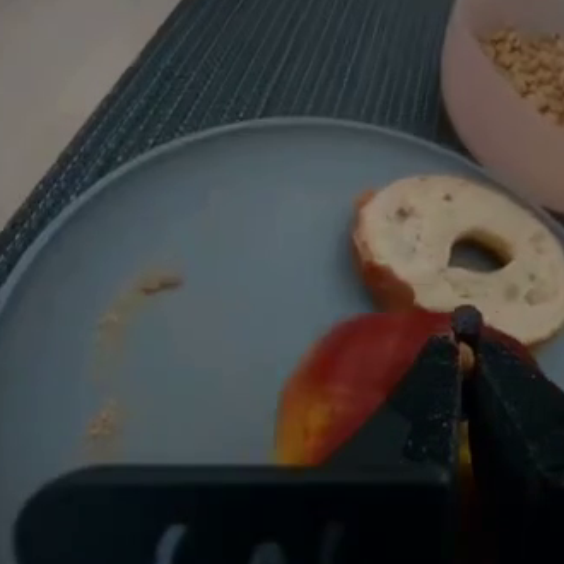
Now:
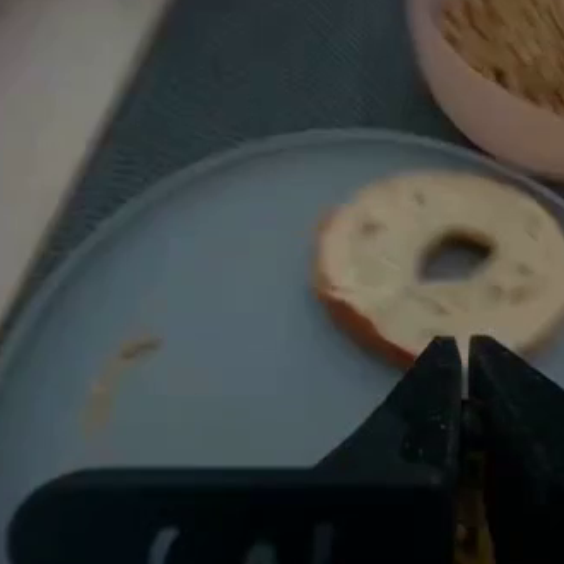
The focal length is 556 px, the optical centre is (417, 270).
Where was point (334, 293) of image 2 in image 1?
[375, 259]
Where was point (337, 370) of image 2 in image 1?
hidden
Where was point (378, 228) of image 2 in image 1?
[413, 214]
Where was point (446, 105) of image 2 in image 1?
[467, 126]
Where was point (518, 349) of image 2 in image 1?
[529, 342]
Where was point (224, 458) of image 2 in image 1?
[247, 409]
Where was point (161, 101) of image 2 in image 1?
[192, 65]
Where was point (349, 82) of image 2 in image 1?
[369, 94]
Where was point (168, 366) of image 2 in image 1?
[190, 309]
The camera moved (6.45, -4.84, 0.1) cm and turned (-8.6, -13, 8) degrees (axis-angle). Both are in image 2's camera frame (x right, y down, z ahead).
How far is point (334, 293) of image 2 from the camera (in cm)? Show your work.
Same point in image 1: (375, 259)
Lens distortion: small
Without the rotation = (375, 259) rotated by (8.6, 13, -8) degrees = (495, 171)
Parallax in x = 495 − 334 = 161 px
Pixels from centre = 495 − 417 = 78 px
Depth = (focal length × move right − pixels from centre × move ahead) ÷ parallax = (556 × 6.45 − 78 × 0.1) ÷ 161 = (3586.2 − 7.8) ÷ 161 = 3578.4 ÷ 161 = 22.2 cm
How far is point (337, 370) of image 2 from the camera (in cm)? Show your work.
Same point in image 1: hidden, so can't triangulate
Estimated depth ≈ 23.2 cm
